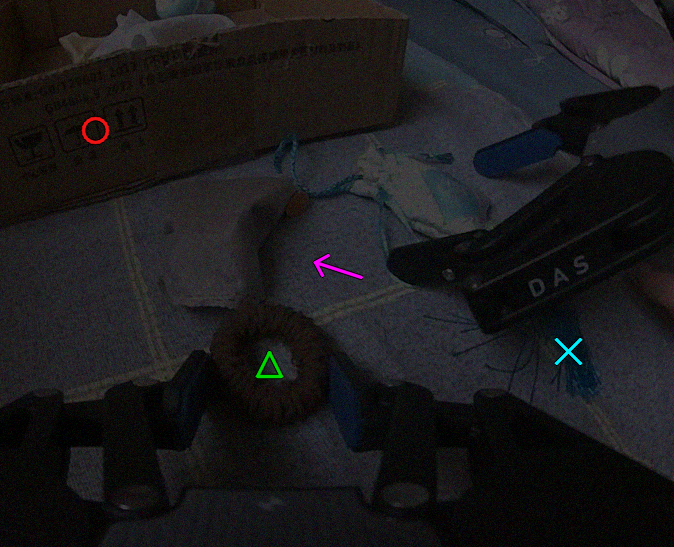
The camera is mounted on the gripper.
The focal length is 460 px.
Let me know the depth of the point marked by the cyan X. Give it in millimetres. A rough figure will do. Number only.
187
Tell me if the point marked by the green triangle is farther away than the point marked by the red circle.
nope
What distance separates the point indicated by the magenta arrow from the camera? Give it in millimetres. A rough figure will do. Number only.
210
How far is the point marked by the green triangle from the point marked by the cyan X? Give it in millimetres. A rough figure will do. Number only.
132
